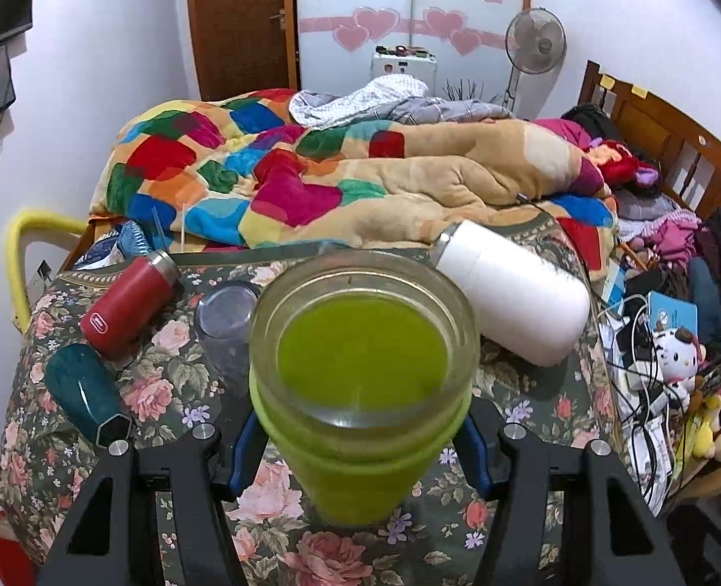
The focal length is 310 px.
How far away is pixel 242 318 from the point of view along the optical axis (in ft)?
0.634

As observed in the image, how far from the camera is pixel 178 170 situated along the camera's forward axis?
55.2cm

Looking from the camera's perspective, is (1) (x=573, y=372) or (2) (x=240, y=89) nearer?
(1) (x=573, y=372)

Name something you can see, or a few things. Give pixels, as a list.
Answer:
- floral table [339, 562]

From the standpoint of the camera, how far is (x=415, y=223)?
0.517m

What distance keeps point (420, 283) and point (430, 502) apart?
0.658 ft

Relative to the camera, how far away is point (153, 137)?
563 millimetres

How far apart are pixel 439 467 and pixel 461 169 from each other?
53.3 cm

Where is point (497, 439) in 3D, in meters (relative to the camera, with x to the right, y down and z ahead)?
(0.036, 0.038, 0.069)

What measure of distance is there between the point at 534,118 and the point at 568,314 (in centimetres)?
205.5

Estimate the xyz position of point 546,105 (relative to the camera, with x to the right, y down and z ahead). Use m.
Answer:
(1.159, -1.162, 1.409)

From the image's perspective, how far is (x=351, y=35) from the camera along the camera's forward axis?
1434mm

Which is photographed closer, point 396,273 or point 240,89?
point 396,273

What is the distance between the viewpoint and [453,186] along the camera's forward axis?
55.2cm

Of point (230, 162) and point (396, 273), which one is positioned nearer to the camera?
point (396, 273)

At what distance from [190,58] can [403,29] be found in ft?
5.830

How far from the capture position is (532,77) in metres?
1.446

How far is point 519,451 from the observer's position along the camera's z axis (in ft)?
0.200
